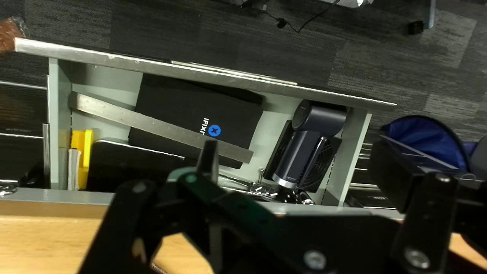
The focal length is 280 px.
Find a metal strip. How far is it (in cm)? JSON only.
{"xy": [176, 70], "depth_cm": 42.5}
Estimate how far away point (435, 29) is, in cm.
149.5
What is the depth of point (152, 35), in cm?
125.3
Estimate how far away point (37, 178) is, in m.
0.440
